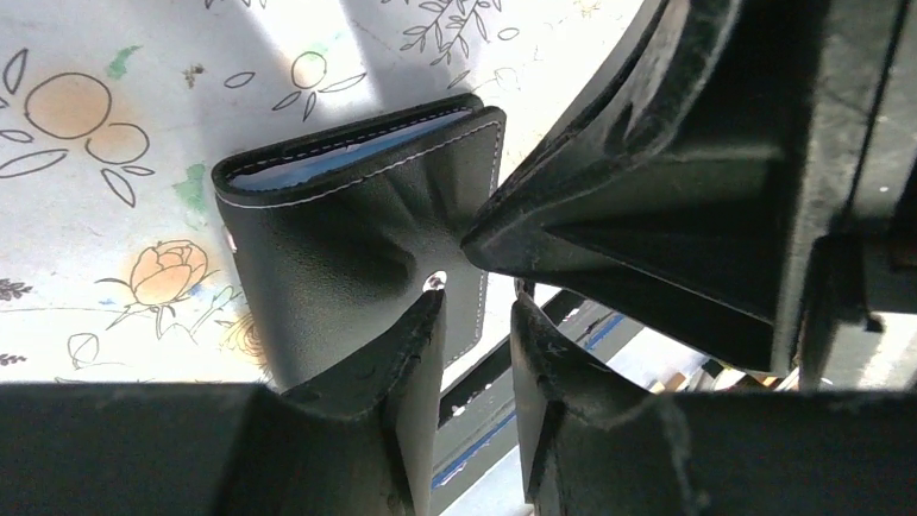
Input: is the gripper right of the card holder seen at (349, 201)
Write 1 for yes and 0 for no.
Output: 1
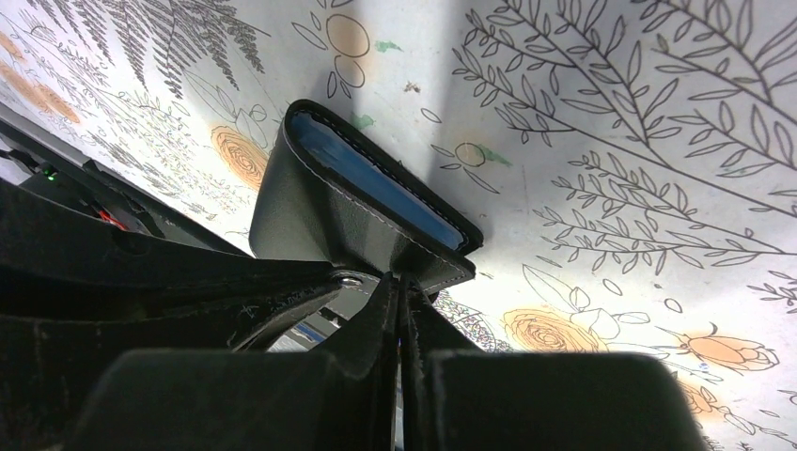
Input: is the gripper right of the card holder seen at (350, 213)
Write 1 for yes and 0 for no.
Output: 1
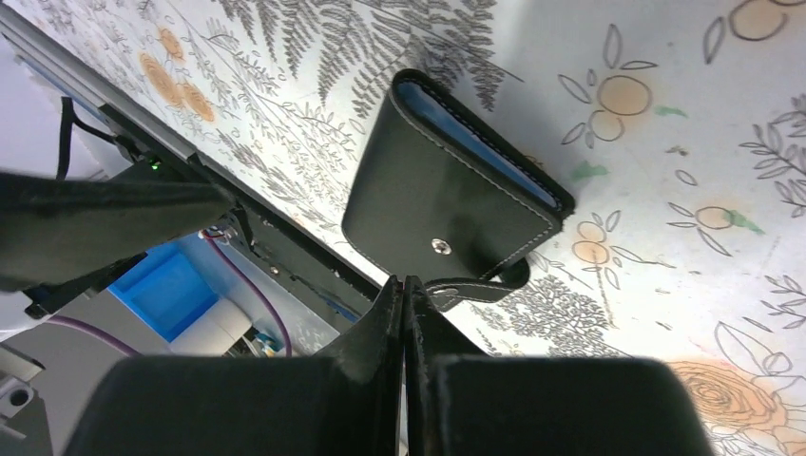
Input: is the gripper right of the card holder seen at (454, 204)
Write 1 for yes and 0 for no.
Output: 0
